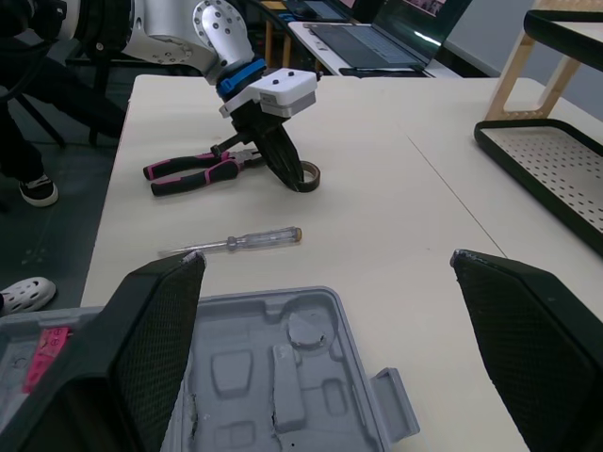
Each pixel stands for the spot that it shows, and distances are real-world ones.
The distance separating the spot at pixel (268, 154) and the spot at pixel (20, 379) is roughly 11 inches.
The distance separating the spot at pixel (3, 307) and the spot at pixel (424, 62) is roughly 52 inches.
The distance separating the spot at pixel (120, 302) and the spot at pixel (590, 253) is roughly 19 inches.
